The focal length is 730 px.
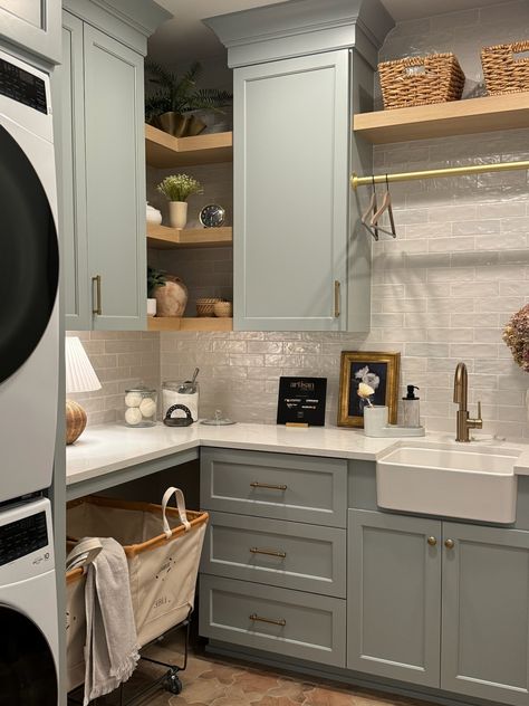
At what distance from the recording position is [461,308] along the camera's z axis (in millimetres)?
3146

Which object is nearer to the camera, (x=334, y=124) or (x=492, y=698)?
(x=492, y=698)

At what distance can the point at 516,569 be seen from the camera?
2486 millimetres

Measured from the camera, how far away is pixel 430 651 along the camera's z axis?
8.59 ft

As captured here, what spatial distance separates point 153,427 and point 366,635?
4.16 ft

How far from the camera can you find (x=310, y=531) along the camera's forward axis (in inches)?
110

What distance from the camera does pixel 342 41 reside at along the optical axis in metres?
2.97

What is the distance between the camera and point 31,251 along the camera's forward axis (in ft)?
4.98

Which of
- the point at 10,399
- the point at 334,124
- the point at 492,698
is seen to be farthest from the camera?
the point at 334,124

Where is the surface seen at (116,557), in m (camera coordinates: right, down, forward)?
(-0.47, 0.65, 2.34)

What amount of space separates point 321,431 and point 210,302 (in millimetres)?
798

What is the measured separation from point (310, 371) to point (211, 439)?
71 centimetres

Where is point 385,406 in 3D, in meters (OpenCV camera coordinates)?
(0.53, 0.23, 3.21)

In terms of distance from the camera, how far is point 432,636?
2611 millimetres

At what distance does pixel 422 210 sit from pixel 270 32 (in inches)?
39.0

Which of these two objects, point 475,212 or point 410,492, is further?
point 475,212

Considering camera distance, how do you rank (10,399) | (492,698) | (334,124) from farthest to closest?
1. (334,124)
2. (492,698)
3. (10,399)

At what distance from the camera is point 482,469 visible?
9.49 ft

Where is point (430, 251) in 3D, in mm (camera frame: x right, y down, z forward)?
(724, -441, 3197)

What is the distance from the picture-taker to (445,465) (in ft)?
9.68

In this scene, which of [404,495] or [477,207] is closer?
[404,495]

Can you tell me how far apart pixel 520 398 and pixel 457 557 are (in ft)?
2.66

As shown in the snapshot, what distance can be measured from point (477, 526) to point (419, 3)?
2.11 metres
